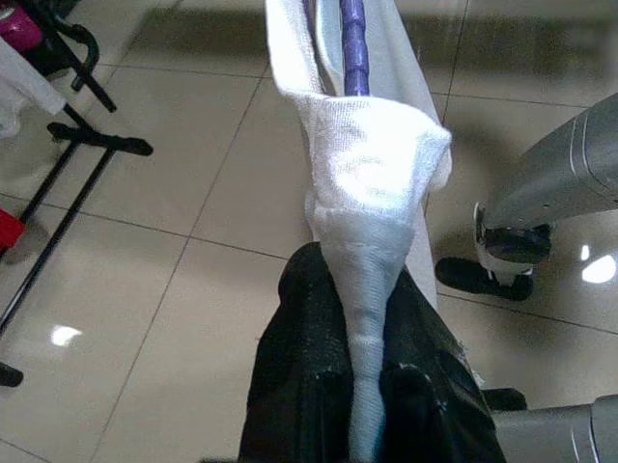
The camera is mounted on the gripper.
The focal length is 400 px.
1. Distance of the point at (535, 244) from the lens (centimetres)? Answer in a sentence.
In this image, the depth of the point at (535, 244) is roughly 51.6 cm.
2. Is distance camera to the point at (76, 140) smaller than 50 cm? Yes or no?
No
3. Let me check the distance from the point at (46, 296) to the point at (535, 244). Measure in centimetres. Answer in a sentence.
The distance from the point at (46, 296) to the point at (535, 244) is 104.1 cm.
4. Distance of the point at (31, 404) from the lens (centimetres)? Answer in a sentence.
From the viewpoint of this photo, the point at (31, 404) is 84.6 cm away.
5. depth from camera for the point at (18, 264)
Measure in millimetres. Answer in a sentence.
The point at (18, 264) has a depth from the camera of 986 mm.
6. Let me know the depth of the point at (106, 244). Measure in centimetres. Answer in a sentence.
In camera coordinates, the point at (106, 244) has a depth of 97.6 cm.
